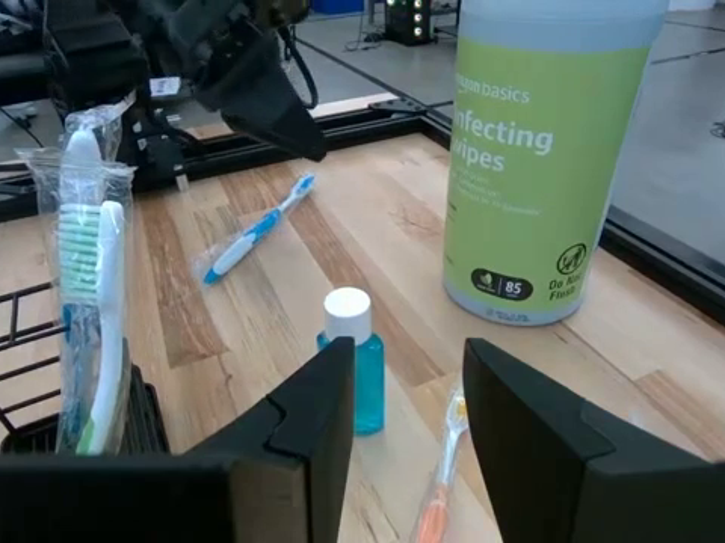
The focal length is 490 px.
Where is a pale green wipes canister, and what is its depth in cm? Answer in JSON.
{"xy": [552, 53], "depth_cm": 24.1}
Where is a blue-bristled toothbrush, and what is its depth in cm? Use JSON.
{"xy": [263, 227], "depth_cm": 45.8}
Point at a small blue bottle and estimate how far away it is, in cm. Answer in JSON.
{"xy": [348, 303], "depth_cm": 23.5}
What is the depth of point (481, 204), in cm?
30.6
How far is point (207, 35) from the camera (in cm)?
27.6
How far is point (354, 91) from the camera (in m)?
3.521
